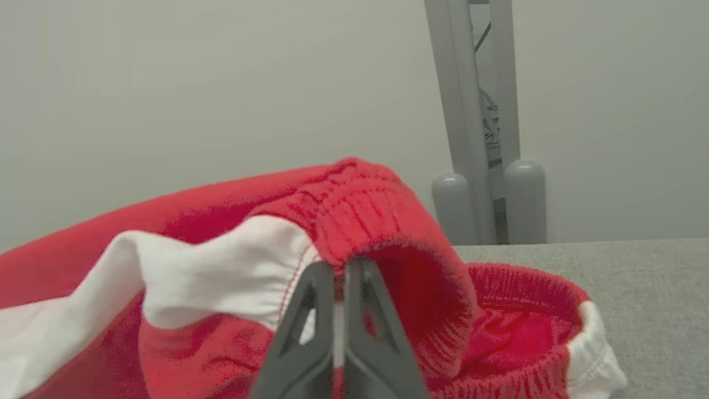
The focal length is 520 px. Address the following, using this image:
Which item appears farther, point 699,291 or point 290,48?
point 290,48

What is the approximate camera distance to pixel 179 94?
0.490 metres

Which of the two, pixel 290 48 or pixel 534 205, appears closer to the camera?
pixel 290 48

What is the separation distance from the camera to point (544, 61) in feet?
1.376

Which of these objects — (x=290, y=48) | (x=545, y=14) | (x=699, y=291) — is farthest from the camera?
(x=290, y=48)

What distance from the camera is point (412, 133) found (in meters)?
0.476

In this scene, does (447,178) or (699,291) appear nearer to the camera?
(699,291)

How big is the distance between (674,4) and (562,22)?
74 millimetres

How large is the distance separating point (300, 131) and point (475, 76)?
16.5 cm

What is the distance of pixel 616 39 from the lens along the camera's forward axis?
0.398m

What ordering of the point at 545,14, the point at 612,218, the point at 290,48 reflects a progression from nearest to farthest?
the point at 545,14 < the point at 290,48 < the point at 612,218

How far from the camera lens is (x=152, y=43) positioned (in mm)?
464

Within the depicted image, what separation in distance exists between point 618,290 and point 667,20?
0.852 ft

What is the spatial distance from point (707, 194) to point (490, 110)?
211 mm

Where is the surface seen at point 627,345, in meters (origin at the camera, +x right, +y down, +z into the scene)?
(0.104, 0.056, 0.197)

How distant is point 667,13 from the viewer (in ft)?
1.252

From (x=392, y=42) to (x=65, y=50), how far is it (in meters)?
0.313

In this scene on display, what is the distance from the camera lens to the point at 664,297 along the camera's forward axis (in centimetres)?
21.5

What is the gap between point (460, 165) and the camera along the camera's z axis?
19.18 inches

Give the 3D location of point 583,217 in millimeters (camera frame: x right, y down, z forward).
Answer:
(216, 17, 496)

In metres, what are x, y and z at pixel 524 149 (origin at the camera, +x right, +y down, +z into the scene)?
(0.151, -0.045, 0.469)

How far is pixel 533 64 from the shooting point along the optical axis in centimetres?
42.4

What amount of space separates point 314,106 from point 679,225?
1.175 feet
